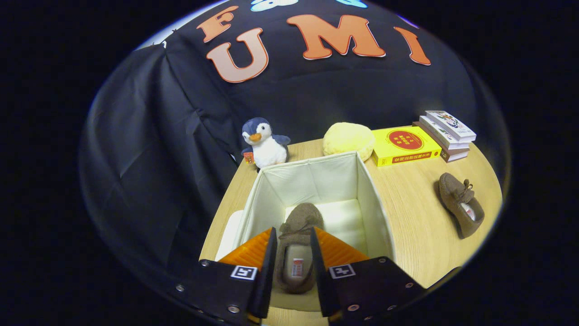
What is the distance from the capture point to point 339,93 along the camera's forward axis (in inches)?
21.51

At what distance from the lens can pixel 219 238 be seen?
1.232ft

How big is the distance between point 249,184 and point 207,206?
46.1cm

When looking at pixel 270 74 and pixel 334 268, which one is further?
pixel 270 74

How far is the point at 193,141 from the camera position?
2.228ft

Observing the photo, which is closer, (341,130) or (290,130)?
(341,130)

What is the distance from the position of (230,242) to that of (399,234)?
43.7 centimetres

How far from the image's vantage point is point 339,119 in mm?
639

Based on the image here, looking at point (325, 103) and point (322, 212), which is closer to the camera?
point (322, 212)

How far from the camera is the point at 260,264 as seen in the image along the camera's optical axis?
0.08 meters

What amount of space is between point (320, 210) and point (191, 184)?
2.478 feet

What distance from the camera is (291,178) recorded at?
0.31m

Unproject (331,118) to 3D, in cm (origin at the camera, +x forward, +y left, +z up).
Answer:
(64.2, -17.4, 27.0)

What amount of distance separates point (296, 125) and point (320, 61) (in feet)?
1.23

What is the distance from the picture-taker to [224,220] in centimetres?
43.8

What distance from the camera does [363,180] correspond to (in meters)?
0.23

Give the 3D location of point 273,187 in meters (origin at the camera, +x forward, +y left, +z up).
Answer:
(0.331, 0.046, -0.047)

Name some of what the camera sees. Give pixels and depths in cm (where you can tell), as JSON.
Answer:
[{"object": "round yellow cushion", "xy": [348, 139], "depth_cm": 38.8}, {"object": "open cream fabric storage box", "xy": [368, 199]}, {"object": "yellow book", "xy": [405, 145], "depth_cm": 39.5}, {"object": "penguin plush", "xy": [264, 144], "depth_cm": 48.5}, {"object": "flat cream panel", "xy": [228, 235], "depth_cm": 37.7}, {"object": "wooden table", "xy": [416, 231]}]
